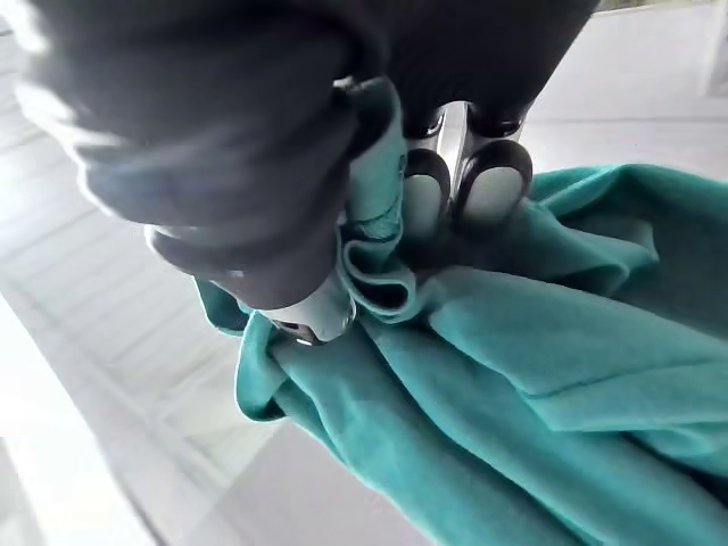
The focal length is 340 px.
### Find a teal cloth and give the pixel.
x=535, y=377

